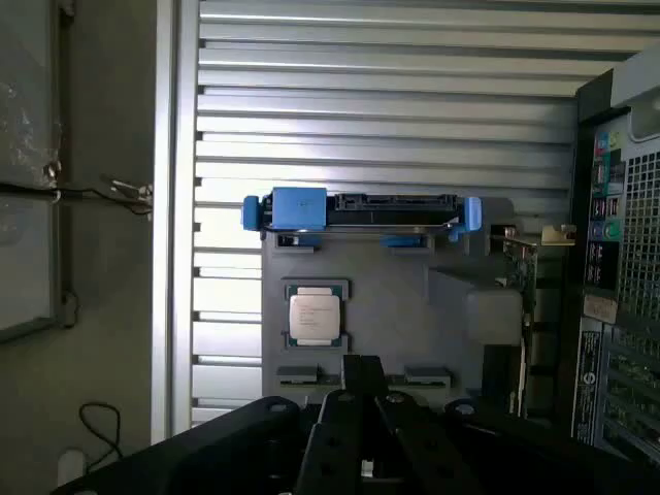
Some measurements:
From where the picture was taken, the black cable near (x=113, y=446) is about 124.3 cm away.
